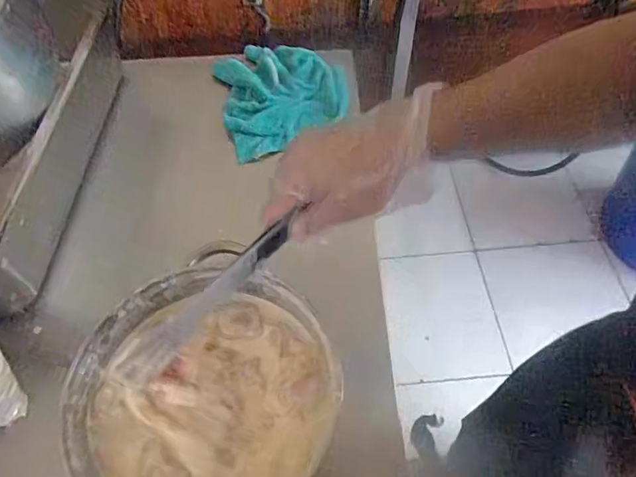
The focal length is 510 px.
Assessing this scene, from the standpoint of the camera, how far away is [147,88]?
2.965 ft

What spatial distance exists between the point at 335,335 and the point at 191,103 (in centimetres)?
50.1

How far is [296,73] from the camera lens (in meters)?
0.808

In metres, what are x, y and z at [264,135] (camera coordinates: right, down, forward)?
(-0.080, -0.153, 0.755)

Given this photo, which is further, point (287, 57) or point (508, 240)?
point (508, 240)

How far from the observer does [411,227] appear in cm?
153.4

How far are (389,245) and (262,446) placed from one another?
117.6 centimetres

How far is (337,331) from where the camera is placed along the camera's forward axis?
33.28 inches

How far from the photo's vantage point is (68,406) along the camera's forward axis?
428 mm

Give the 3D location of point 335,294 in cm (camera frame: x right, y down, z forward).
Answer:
(3.0, 9.4, 84.4)

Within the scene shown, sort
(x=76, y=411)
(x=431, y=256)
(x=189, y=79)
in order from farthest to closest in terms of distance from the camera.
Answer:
(x=431, y=256), (x=189, y=79), (x=76, y=411)

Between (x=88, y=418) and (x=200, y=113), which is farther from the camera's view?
(x=200, y=113)

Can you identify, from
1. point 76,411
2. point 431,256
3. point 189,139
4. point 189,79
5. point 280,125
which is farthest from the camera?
point 431,256

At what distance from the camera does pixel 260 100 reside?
2.568 feet

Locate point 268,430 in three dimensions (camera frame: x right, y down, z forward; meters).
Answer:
(-0.044, 0.168, 0.443)

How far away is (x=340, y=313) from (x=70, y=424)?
0.491 meters

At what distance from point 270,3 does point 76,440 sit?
137.3 centimetres

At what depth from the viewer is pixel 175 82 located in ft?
2.970

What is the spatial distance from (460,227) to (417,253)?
6.12 inches

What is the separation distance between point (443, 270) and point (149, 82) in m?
1.110

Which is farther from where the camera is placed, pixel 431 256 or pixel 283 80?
pixel 431 256

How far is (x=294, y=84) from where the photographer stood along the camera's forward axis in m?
0.797

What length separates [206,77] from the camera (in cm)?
90.5
